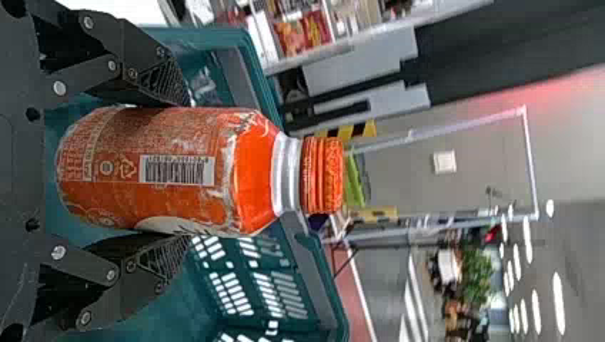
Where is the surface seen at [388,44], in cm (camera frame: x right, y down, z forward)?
(51.4, -74.6, 183.5)

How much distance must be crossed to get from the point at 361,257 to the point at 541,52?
2.72 m

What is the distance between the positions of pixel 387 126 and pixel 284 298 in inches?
67.20

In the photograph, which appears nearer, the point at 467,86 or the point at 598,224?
the point at 467,86

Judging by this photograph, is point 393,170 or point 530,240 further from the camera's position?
point 530,240

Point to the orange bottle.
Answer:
(171,167)

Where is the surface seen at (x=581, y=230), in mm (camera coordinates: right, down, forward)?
(3406, 739, 3738)

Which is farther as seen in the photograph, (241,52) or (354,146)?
(354,146)

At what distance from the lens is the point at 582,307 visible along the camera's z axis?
11.841ft

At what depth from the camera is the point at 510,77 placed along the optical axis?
1108 mm

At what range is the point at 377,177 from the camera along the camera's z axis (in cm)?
214.3

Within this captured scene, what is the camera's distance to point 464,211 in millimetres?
1985

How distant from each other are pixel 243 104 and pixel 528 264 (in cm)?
576.3

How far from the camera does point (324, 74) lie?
80.42 inches

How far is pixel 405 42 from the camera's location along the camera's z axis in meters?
1.79

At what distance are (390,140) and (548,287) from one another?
157.74 inches

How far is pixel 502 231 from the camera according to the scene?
521.3 centimetres

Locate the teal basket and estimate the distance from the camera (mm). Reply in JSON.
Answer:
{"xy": [246, 70], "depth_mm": 341}

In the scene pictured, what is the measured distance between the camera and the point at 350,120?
2.10 m
